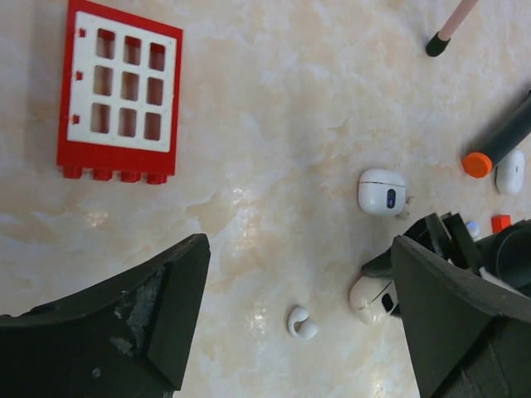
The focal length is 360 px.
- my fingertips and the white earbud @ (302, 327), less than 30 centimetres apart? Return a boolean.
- true
